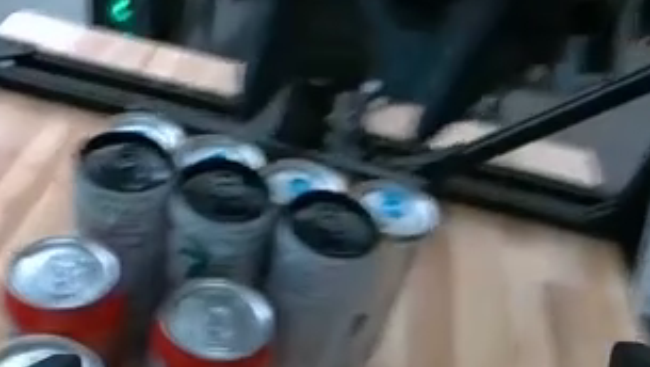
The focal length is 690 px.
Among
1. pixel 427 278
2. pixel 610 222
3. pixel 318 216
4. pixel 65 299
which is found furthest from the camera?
pixel 610 222

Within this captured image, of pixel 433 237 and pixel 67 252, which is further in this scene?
pixel 433 237

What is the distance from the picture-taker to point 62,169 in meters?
0.671

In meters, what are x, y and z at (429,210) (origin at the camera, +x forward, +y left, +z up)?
(0.442, -0.064, -0.018)

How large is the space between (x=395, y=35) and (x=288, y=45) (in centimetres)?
5.0

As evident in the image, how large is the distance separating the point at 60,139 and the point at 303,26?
0.454 meters

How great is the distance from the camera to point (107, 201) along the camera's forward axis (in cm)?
35.9

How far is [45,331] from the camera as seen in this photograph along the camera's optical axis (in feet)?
1.080

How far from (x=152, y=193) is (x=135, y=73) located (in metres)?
0.489

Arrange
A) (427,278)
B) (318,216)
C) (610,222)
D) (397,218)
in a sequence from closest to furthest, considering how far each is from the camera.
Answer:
(318,216), (397,218), (427,278), (610,222)

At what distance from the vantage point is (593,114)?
718 millimetres

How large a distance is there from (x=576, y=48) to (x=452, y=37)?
0.057m

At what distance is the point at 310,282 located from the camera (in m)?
0.364

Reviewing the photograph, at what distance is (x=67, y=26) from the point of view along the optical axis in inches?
35.12

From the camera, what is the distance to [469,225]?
0.752 m

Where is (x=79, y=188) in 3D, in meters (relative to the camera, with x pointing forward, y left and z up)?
(0.362, 0.132, -0.003)

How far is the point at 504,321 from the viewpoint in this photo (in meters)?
0.642

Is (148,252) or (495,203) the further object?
(495,203)

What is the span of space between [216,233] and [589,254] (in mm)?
524

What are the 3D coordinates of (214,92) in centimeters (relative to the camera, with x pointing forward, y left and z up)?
(82.0, 13.2, 10.5)

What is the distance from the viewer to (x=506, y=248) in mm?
735

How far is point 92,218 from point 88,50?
0.555 metres

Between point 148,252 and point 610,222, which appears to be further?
point 610,222
